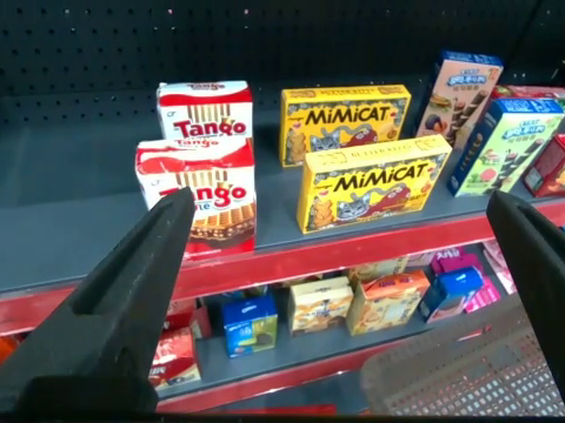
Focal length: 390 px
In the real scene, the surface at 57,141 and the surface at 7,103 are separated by 0.077 m, point to point.
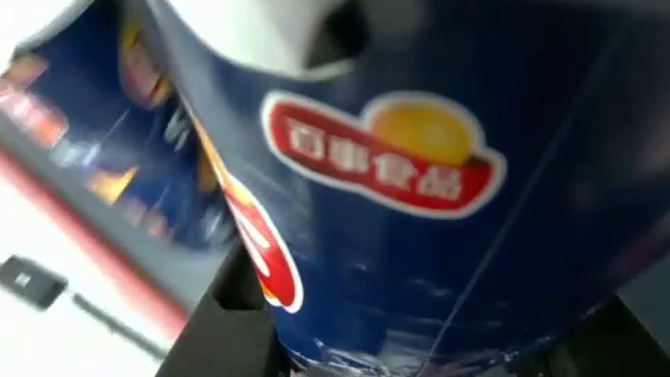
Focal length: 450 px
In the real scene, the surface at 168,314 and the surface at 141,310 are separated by 0.021 m, point to point.
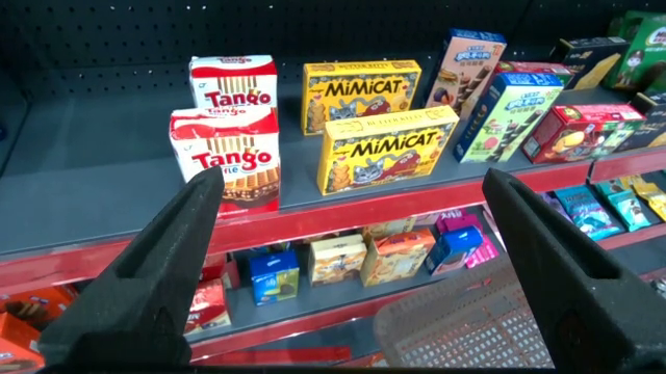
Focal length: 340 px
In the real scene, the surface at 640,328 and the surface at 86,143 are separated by 0.604 m, point to point.
